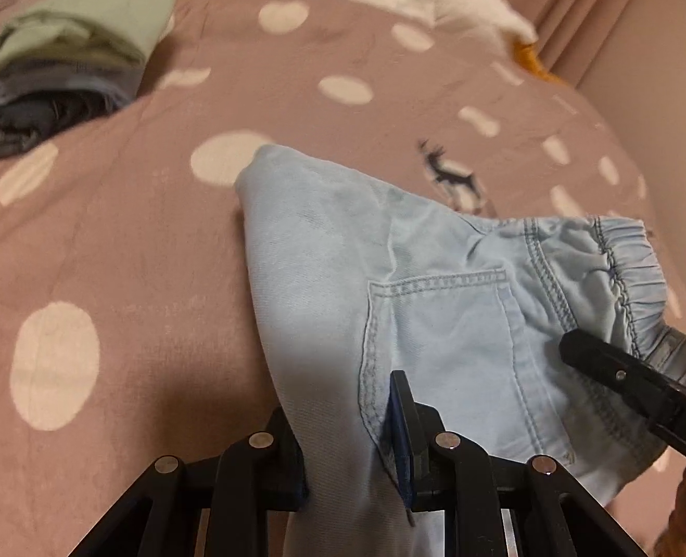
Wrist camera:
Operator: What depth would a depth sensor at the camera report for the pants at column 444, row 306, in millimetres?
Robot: 137
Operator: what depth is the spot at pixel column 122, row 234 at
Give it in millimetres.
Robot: 167
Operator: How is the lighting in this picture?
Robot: The lighting is warm and fairly dim, with soft shadows around the garment.
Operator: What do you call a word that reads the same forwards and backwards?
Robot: A word that reads the same in both directions is called a palindrome.
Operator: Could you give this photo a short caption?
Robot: Robot grippers handling light blue denim
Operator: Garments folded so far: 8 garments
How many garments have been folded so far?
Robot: So far, 8 garments have been folded.
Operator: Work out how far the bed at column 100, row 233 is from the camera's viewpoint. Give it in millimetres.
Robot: 163
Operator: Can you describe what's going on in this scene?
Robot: Black gripper jaws are at a light blue denim garment with a stitched pocket and an elasticated edge. It is over a dusty pink fabric with pale spots and a dark deer print. A small stack of folded fabric in green and darker colors sits at the upper left.
